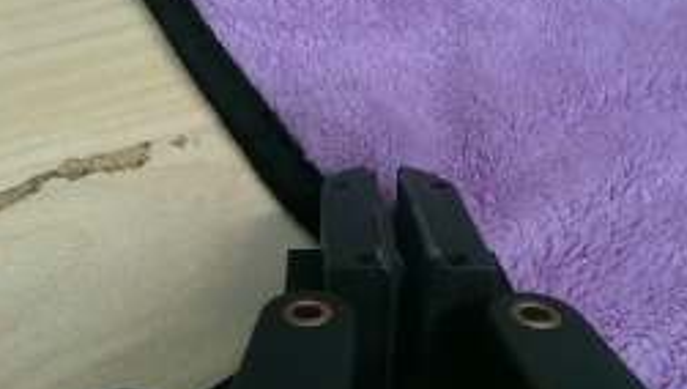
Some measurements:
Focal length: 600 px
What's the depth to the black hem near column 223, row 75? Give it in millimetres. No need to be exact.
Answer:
129 mm
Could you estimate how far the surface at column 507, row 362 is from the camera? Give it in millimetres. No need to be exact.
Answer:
66 mm
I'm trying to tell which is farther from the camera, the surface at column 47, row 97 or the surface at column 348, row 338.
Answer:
the surface at column 47, row 97
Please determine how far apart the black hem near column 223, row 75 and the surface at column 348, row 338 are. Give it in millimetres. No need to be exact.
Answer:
80 mm
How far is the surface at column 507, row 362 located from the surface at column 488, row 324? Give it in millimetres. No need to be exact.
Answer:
6 mm
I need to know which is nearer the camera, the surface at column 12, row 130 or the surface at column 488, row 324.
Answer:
the surface at column 488, row 324
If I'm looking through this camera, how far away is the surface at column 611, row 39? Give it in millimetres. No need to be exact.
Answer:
158 mm
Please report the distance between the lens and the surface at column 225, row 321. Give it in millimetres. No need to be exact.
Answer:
106 mm
